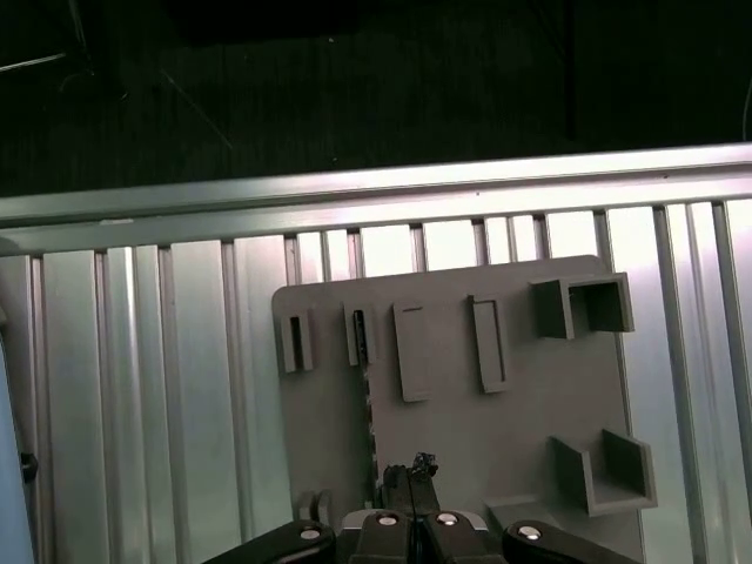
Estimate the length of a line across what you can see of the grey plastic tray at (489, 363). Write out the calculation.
True span ~ 20.7 cm
Edges: (287, 441), (624, 406)
Span in the image = sqrt((624 - 287)**2 + (441 - 406)**2) = 339 px
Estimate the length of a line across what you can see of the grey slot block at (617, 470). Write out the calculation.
True span ~ 5.1 cm
Edges: (557, 479), (651, 466)
Span in the image = sqrt((651 - 557)**2 + (479 - 466)**2) = 95 px
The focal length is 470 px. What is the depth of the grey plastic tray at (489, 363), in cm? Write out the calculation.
Distance from the camera = focal length * true span / span in the image = 470 * 20.7 / 339 = 28.7 cm
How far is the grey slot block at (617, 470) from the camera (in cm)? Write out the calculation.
Distance from the camera = focal length * true span / span in the image = 470 * 5.1 / 95 = 25.2 cm
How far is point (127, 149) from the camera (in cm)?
109.6
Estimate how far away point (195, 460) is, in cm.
28.1
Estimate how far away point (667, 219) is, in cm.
29.9
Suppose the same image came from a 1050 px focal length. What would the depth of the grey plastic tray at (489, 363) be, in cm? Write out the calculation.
Distance from the camera = focal length * true span / span in the image = 1050 * 20.7 / 339 = 64.1 cm
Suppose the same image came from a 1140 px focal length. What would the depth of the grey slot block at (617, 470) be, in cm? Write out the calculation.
Distance from the camera = focal length * true span / span in the image = 1140 * 5.1 / 95 = 61.2 cm
